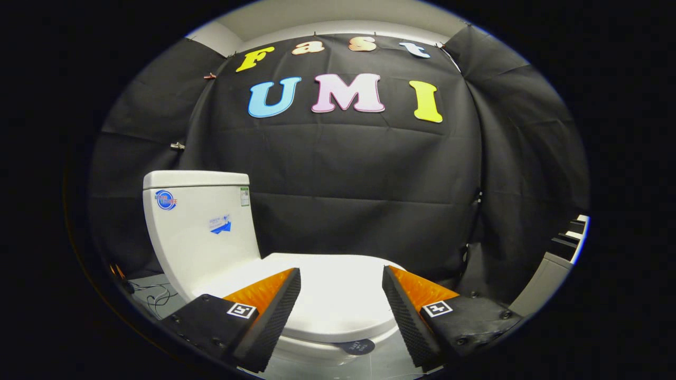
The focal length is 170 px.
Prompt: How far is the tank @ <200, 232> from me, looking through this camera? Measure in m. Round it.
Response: 0.30

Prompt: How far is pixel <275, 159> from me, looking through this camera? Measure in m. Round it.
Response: 0.76

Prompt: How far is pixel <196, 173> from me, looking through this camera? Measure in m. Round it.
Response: 0.30

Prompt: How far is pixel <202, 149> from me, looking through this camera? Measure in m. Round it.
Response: 0.78

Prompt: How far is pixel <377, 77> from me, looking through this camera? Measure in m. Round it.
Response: 0.69

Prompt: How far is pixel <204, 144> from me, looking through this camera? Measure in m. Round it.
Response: 0.78

